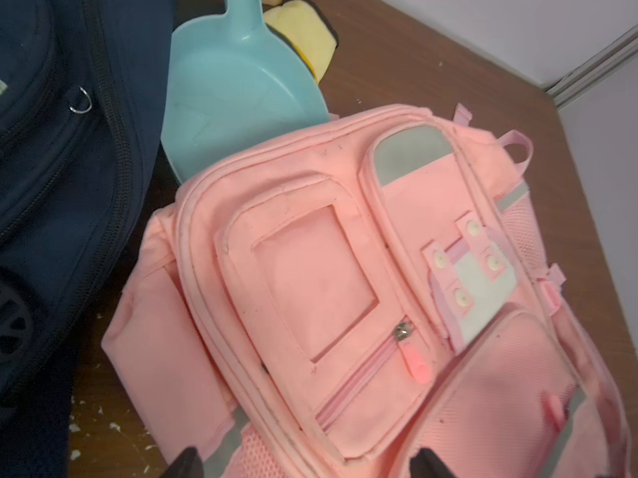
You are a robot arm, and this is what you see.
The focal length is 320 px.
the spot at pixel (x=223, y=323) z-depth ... 17 centimetres
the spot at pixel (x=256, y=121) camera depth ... 28 centimetres
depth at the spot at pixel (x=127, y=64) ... 17 centimetres
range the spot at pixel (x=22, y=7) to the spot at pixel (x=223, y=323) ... 17 centimetres
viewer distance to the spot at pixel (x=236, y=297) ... 17 centimetres
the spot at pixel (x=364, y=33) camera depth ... 43 centimetres
